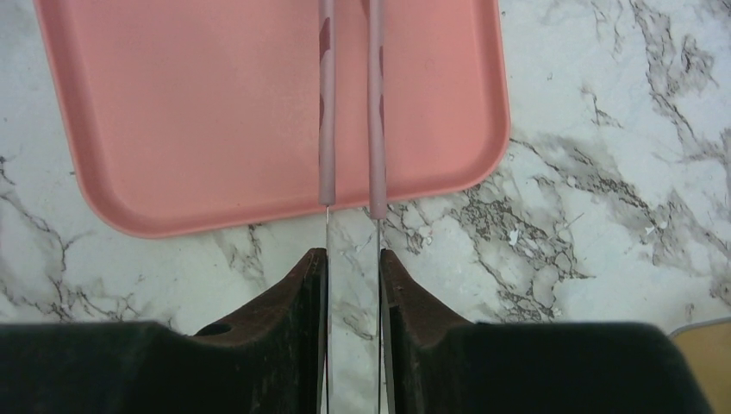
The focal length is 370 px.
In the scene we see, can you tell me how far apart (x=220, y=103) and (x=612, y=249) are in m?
0.24

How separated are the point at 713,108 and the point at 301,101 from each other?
0.793ft

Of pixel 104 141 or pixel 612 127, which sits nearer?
pixel 104 141

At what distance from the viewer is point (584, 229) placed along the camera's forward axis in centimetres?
22.2

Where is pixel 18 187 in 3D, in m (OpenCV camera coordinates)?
(-0.182, -0.011, 0.193)

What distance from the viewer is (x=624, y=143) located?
218 millimetres

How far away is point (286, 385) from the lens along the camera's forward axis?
0.07 m

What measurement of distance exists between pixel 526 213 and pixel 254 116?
16.2cm

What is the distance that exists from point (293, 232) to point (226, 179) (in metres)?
0.04

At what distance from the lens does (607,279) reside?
226 millimetres

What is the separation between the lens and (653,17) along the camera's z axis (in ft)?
0.69

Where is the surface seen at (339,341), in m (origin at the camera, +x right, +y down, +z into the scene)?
(-0.016, 0.076, 0.216)

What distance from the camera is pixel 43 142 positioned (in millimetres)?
191

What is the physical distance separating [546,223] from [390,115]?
0.11 metres

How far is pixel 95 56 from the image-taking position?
0.19 metres

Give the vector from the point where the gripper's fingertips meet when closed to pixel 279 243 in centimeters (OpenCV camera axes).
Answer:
(-4.3, 0.0, 5.8)

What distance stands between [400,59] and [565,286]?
165 millimetres

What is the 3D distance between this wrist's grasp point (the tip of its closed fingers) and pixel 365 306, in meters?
0.08

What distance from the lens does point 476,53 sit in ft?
0.66

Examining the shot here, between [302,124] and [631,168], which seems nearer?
[302,124]

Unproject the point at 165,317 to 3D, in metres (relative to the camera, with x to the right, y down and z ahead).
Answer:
(-0.112, 0.060, 0.206)

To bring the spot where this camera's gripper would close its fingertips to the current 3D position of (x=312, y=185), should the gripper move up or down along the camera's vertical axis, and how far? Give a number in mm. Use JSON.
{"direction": "up", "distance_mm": 32}

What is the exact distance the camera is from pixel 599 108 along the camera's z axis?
0.21 metres

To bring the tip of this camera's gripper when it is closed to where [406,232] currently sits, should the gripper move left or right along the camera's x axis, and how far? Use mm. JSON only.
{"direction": "right", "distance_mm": 27}
